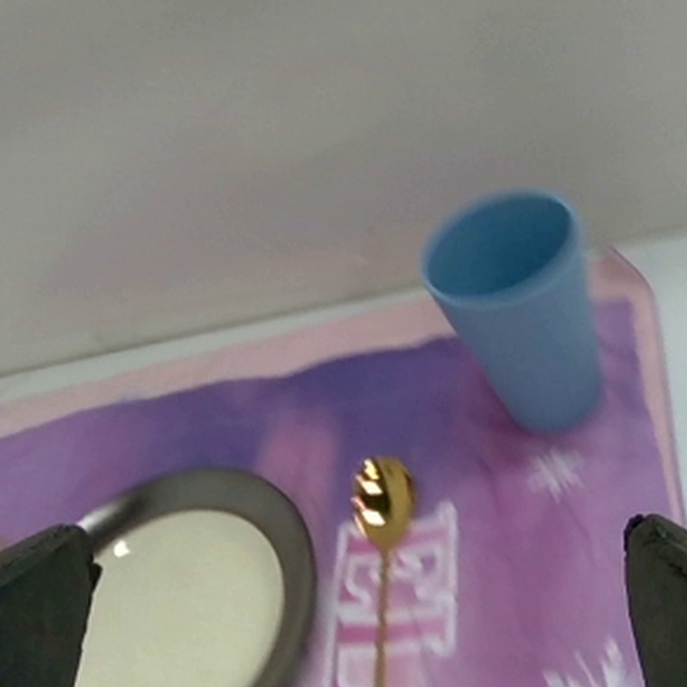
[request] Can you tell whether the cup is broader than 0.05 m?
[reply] yes
